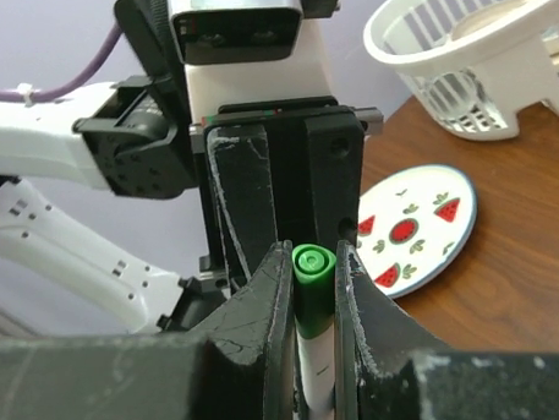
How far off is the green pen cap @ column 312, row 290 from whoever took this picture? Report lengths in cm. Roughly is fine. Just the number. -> 13
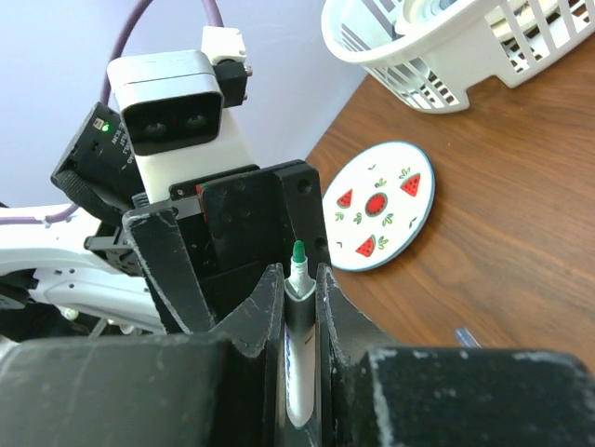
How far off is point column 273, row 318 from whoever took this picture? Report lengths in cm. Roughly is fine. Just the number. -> 9
